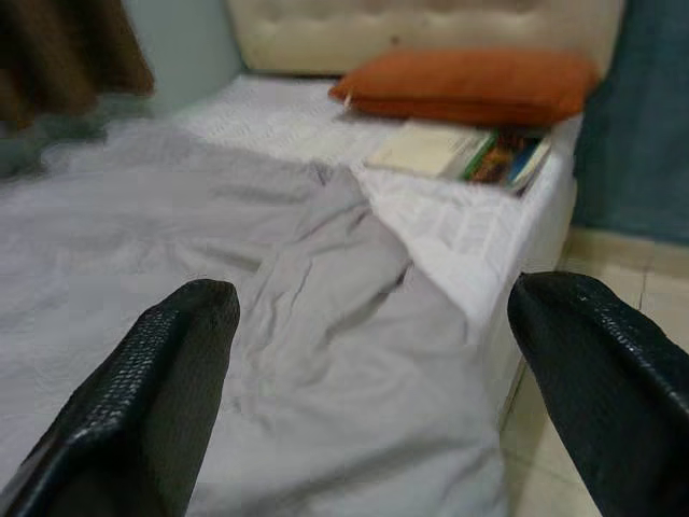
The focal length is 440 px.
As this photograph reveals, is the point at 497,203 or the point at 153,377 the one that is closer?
the point at 153,377

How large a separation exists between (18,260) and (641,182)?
120.9 cm

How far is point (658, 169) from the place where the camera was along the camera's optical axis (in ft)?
3.158

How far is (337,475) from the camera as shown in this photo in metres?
0.312

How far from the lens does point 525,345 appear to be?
9.7 centimetres

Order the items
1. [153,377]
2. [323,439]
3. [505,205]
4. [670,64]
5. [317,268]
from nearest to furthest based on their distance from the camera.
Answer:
[153,377] < [323,439] < [317,268] < [505,205] < [670,64]

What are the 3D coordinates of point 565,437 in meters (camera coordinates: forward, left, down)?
(0.082, -0.040, 0.033)

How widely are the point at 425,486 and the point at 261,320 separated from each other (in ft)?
0.699

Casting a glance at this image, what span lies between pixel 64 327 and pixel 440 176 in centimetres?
55.7

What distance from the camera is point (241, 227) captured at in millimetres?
611

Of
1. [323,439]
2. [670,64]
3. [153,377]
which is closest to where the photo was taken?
[153,377]

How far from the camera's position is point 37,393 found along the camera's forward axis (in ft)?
1.397

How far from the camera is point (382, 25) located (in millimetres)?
989

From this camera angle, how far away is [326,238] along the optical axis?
1.705 ft

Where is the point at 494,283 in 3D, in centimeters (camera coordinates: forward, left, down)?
(52.4, -17.3, 2.9)

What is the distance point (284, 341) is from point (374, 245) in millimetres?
162

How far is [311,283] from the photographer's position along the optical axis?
456 millimetres

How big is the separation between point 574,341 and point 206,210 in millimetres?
643

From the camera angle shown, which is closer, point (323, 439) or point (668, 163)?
point (323, 439)

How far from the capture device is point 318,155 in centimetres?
82.0

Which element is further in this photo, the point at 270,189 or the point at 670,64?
the point at 670,64

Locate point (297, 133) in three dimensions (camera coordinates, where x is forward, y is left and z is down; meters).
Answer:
(0.907, 0.109, -0.262)

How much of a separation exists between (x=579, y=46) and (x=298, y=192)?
0.636 metres
